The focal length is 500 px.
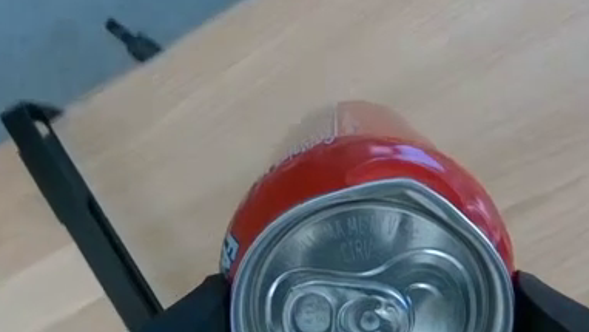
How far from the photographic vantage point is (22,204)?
388 millimetres

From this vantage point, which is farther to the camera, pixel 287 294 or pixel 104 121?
pixel 104 121

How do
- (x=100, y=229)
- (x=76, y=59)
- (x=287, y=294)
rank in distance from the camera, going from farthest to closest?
(x=76, y=59)
(x=100, y=229)
(x=287, y=294)

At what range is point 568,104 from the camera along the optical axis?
23.1 centimetres

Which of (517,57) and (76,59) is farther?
(76,59)

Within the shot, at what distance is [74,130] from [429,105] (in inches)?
6.54

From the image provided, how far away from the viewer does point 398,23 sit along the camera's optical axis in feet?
0.770

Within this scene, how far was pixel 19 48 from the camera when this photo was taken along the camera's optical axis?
4.016ft

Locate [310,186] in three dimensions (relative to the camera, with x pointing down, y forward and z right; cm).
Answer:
(0.4, 9.5, 0.3)

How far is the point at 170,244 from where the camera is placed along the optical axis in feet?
0.777

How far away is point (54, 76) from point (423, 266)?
51.11 inches

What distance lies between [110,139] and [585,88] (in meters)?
0.223

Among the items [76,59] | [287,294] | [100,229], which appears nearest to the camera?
[287,294]

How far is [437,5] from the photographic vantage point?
23.4 centimetres

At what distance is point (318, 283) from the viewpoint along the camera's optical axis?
9.4 cm

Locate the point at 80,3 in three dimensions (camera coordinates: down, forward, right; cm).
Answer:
(-37.9, 121.8, -50.3)

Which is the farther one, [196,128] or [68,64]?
[68,64]

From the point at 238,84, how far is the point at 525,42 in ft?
0.439

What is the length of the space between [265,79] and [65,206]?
0.105 meters

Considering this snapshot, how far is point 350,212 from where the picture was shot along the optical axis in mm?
93

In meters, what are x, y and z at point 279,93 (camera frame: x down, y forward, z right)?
(-0.033, 0.237, -0.007)

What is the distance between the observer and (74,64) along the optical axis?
48.03 inches

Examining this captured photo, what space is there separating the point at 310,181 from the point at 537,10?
7.45 inches
